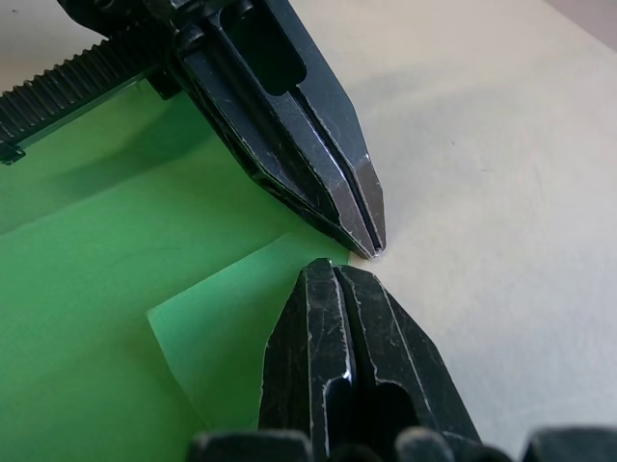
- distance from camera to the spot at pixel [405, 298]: 11 centimeters
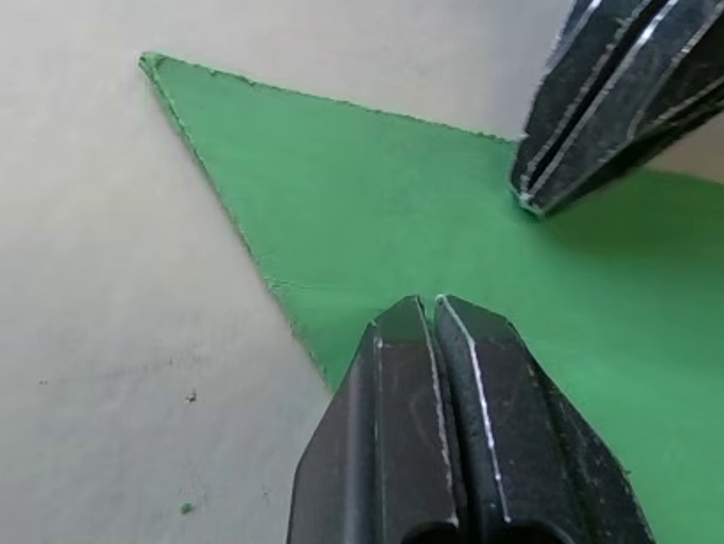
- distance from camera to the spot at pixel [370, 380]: 7 centimeters
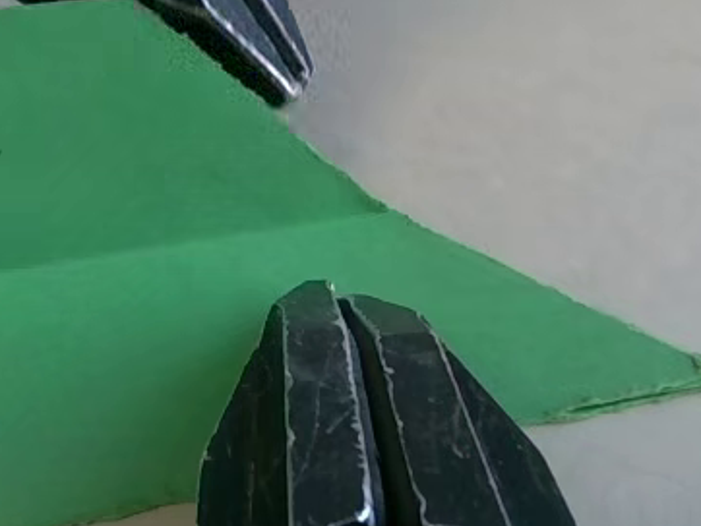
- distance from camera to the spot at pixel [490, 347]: 10 centimeters
